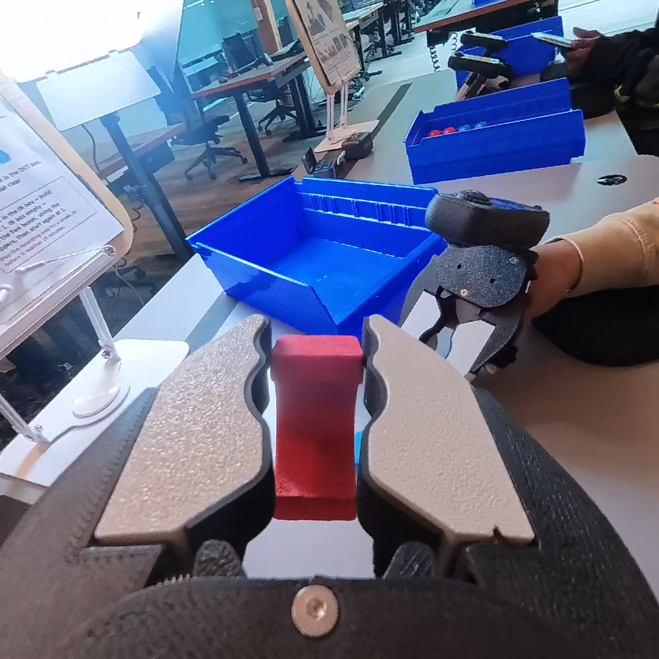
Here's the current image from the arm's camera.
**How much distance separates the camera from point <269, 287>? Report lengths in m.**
0.460

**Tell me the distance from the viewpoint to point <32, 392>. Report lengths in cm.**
172.2

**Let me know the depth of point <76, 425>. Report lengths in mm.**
452

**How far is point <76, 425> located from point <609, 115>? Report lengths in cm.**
111.7

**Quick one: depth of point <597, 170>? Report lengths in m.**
0.616

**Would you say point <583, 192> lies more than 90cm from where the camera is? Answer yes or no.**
No

